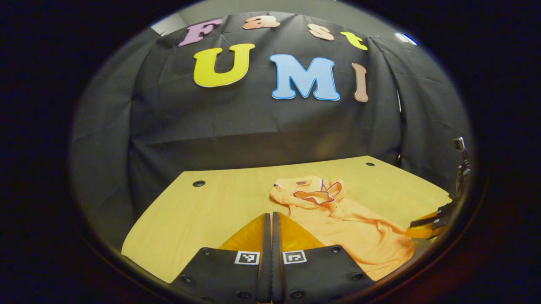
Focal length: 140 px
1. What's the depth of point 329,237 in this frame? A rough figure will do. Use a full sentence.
Seen from the camera, point 329,237 lies at a depth of 0.22 meters.
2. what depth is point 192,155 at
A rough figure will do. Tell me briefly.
Point 192,155 lies at roughly 0.65 meters from the camera.
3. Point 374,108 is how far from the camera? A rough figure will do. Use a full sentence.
The distance between the camera and point 374,108 comes out to 0.66 meters.
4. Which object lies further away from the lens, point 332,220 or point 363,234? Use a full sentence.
Between point 332,220 and point 363,234, the object deeper in the scene is point 332,220.
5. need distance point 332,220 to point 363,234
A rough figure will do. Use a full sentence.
The direct distance between point 332,220 and point 363,234 works out to 0.09 meters.
